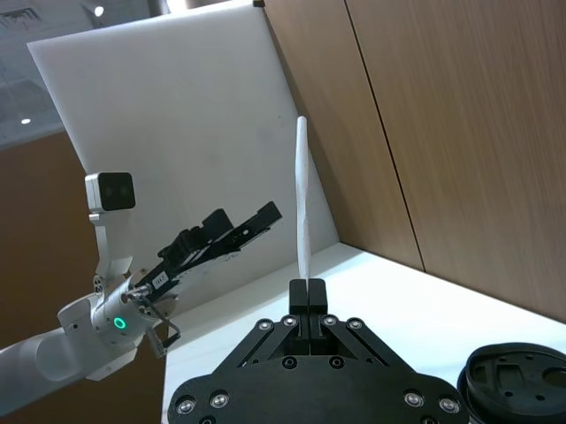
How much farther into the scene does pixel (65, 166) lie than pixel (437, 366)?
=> 38.6 centimeters.
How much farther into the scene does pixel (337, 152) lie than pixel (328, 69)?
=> 9.6 centimeters.
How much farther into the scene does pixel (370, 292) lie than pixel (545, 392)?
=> 40.4 centimeters.
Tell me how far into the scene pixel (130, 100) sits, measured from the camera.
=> 68.0 centimeters.
